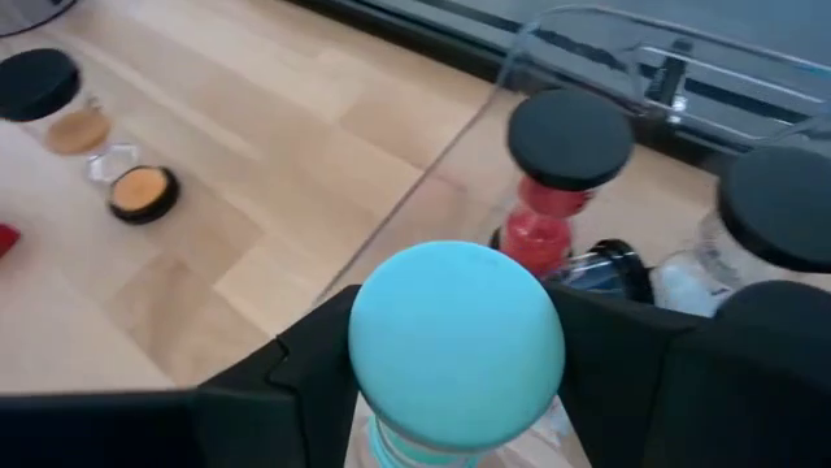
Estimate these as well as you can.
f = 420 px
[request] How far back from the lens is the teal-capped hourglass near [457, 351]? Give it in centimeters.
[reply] 8.3 centimeters
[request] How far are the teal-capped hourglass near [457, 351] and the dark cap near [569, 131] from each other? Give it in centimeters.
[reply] 10.7 centimeters
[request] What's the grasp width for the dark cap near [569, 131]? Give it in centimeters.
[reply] 4.5 centimeters
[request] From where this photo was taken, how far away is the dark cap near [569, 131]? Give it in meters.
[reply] 0.156 meters
